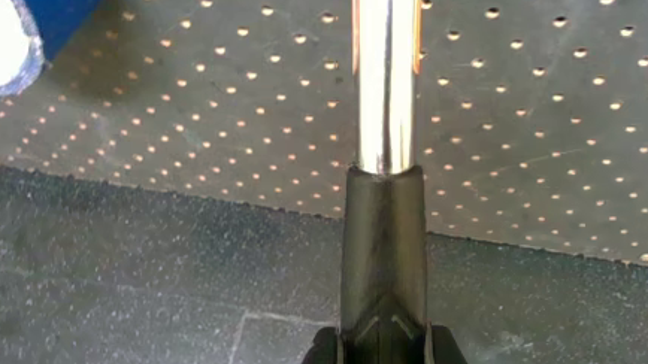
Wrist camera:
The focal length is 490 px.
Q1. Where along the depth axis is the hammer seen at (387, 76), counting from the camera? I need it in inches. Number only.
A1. 3

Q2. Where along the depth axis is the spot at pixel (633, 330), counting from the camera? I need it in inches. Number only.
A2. 12

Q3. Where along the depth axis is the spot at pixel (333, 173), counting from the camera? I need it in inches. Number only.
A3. 12

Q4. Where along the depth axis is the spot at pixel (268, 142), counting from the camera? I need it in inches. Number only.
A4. 11

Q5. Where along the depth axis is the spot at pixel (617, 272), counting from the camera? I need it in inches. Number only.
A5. 12

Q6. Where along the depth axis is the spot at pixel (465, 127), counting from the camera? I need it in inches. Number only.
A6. 9

